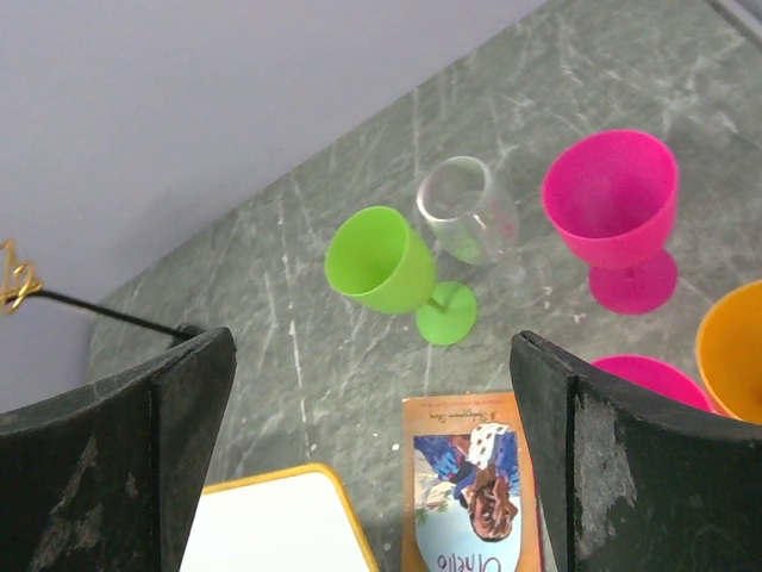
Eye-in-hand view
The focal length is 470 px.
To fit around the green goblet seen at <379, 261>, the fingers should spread 7 cm.
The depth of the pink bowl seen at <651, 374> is 26 cm.
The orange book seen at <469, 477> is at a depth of 44 cm.
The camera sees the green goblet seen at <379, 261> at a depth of 45 cm.
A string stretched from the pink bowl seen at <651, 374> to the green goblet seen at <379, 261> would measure 26 cm.
